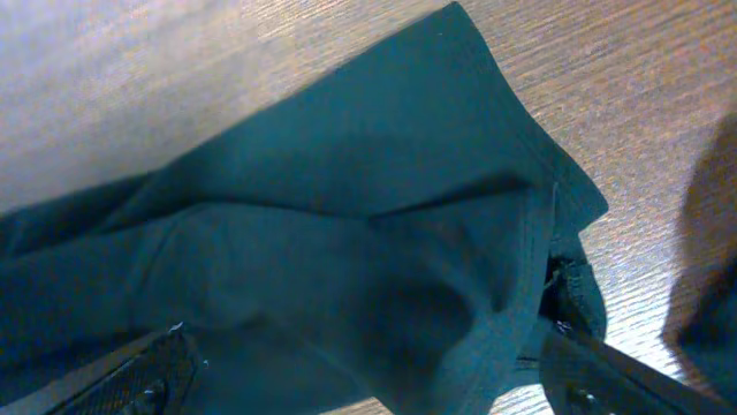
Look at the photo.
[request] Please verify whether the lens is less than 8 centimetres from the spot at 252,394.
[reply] nope
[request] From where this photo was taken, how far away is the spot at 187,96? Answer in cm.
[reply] 20.7 centimetres
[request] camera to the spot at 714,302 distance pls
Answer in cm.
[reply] 14.6 centimetres
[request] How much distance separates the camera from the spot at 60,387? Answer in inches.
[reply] 2.4 inches
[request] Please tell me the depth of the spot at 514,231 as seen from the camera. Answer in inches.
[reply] 6.3 inches
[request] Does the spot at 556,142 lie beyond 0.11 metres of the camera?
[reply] yep
